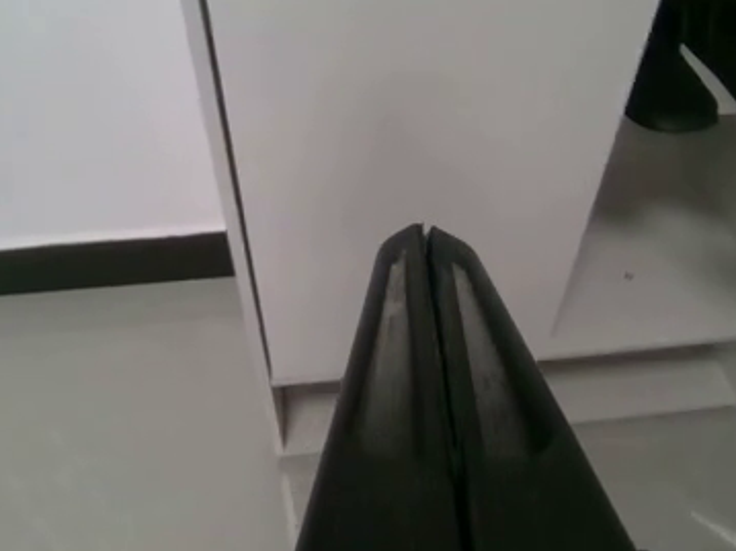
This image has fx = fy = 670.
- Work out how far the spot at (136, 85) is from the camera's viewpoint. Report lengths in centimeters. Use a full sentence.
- The distance from the camera to the spot at (136, 85) is 54.1 cm.
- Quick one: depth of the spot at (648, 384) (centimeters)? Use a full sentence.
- From the viewpoint of this photo, the spot at (648, 384) is 61.6 cm away.
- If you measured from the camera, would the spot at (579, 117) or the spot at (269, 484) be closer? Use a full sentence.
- Comparing the spot at (579, 117) and the spot at (269, 484), the smaller distance from the camera belongs to the spot at (579, 117).
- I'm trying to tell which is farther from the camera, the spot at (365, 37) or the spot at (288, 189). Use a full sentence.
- Of the spot at (365, 37) and the spot at (288, 189), the more remote from the camera is the spot at (288, 189).
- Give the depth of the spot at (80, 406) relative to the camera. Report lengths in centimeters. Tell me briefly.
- The camera depth at the spot at (80, 406) is 59.6 cm.
